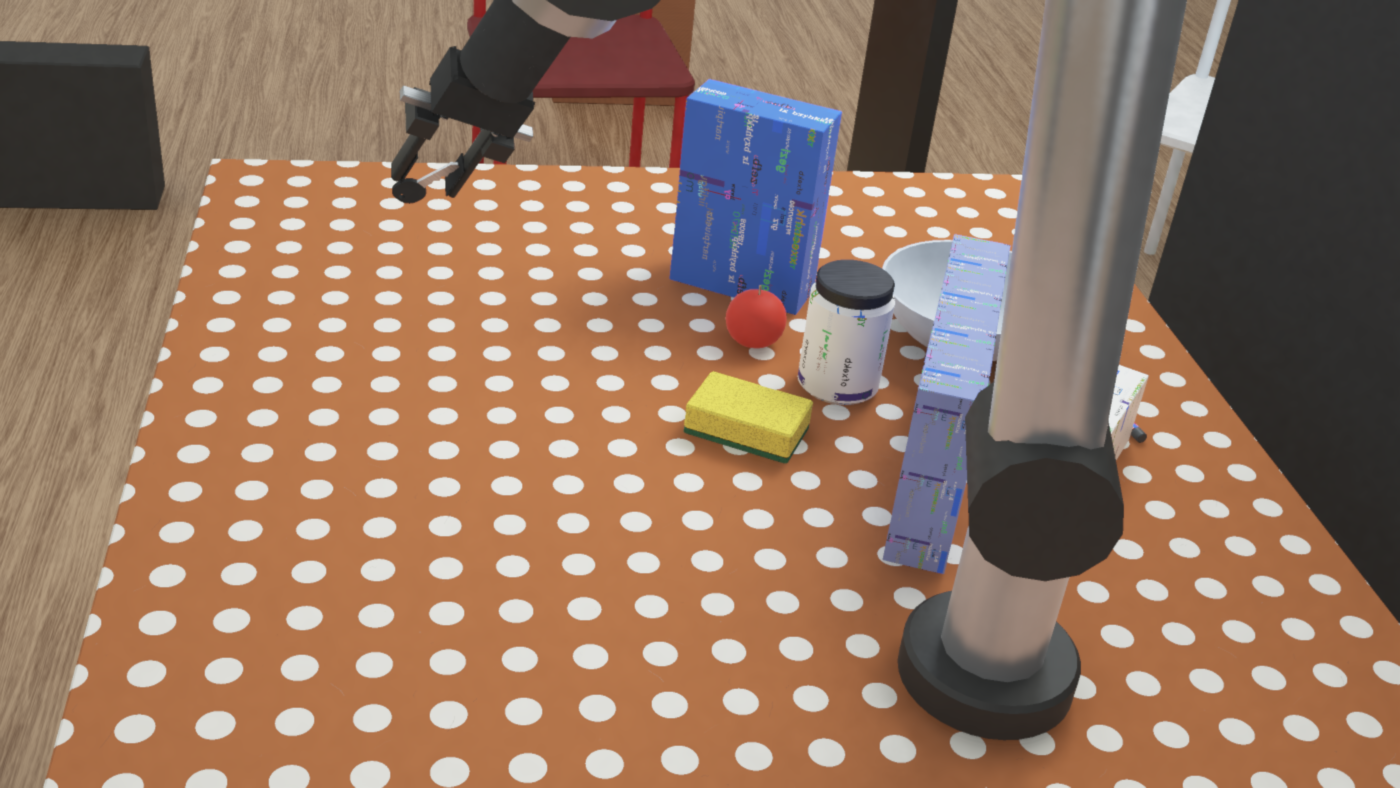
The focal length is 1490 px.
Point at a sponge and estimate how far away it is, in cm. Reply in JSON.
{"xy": [748, 417], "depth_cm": 134.8}
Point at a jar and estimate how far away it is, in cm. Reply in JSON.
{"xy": [846, 332], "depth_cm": 138.6}
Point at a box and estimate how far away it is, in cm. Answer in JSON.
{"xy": [947, 405], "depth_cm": 115.3}
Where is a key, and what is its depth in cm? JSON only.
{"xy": [417, 188], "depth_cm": 97.4}
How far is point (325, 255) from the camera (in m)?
1.584
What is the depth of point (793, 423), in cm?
134.7
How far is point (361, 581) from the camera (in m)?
1.165
